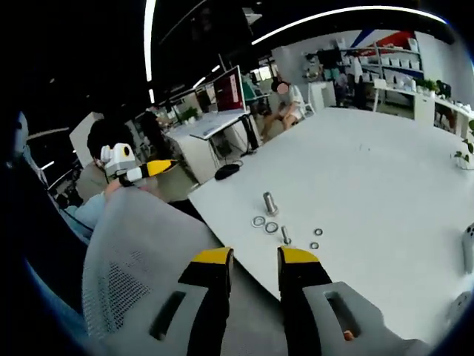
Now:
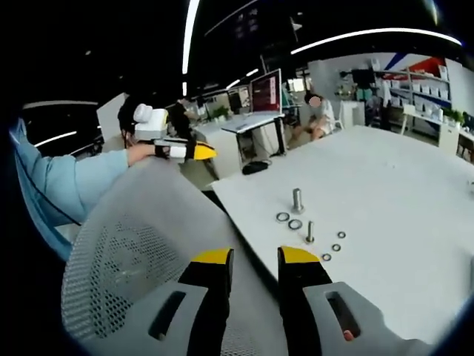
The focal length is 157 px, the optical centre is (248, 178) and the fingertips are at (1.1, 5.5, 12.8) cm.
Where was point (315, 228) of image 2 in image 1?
[291, 228]
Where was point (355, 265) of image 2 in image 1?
[336, 261]
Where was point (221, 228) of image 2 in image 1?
[203, 238]
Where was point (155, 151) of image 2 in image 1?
[120, 181]
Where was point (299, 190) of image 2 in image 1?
[269, 194]
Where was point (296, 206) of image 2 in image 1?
[270, 209]
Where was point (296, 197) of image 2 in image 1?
[268, 201]
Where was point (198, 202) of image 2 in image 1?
[177, 218]
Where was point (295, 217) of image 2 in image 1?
[271, 220]
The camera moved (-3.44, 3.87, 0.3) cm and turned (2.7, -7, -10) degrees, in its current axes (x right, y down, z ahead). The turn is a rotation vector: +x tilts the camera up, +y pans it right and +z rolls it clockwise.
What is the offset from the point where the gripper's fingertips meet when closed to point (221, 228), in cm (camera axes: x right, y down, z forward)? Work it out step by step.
In image 1: (203, 238)
Lens distortion: too large to triangulate
Estimated depth ≈ 37.2 cm
Right of the camera ≈ -6.7 cm
Down from the camera ≈ 12.4 cm
From the fingertips = (right, down, depth) − fingertips = (-6.7, 12.4, 37.2) − (1.1, 5.5, 12.8) = (-7.8, 6.9, 24.4) cm
Between the fingers? no
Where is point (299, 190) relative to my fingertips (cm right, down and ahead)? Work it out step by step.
In image 1: (269, 194)
Lens distortion: small
Without the rotation = (269, 194) rotated by (-2.7, 7, 10) degrees = (285, 207)
Parallax in y = 207 − 190 = 17 px
Pixels from centre = 207 − 178 = 29 px
Depth = (focal length × move down − pixels from centre × move ahead) ÷ parallax = (157 × 3.87 − 29 × 0.3) ÷ 17 = (607.59 − 8.7) ÷ 17 = 598.89 ÷ 17 = 35.2 cm
Right of the camera ≈ 11.9 cm
Down from the camera ≈ 3.0 cm
From the fingertips = (right, down, depth) − fingertips = (11.9, 3.0, 35.2) − (1.1, 5.5, 12.8) = (10.8, -2.5, 22.4) cm
Between the fingers? no
